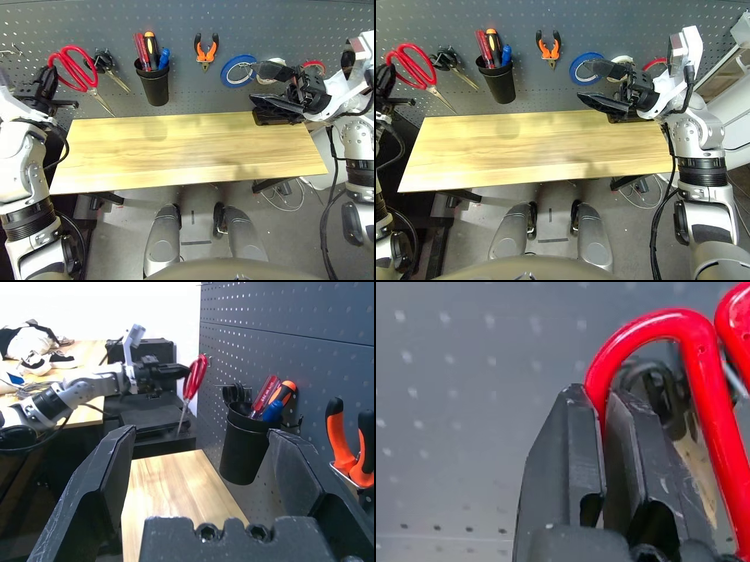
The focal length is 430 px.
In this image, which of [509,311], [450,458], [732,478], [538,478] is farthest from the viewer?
[450,458]

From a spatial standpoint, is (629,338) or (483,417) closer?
(629,338)

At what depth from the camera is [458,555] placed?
0.33 meters

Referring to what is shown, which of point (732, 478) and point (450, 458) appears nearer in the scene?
point (732, 478)

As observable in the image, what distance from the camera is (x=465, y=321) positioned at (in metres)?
0.22

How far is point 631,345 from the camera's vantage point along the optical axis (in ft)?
0.35

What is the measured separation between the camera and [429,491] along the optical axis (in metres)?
0.29

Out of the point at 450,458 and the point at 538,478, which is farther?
the point at 450,458

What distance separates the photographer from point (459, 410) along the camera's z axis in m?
0.25

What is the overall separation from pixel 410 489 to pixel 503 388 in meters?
0.11

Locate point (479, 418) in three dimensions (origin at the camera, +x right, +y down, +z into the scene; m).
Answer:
(-0.050, -0.002, 0.255)

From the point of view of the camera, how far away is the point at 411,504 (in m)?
0.30

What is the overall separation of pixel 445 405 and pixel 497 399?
3.1cm

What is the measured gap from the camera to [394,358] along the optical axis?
23.1cm

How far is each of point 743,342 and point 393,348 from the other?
0.18 m

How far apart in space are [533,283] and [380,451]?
0.15m

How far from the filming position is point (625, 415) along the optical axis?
9.6cm

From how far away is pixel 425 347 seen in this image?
0.742 feet

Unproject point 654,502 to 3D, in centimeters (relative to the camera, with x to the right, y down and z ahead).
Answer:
(1.5, 1.3, 7.4)

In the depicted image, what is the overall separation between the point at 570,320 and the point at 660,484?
152mm

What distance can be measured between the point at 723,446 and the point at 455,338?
16.1 centimetres

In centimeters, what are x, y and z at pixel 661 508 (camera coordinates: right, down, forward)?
(1.6, 1.4, 7.4)

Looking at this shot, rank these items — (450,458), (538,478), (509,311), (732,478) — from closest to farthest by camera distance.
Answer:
(538,478) → (732,478) → (509,311) → (450,458)
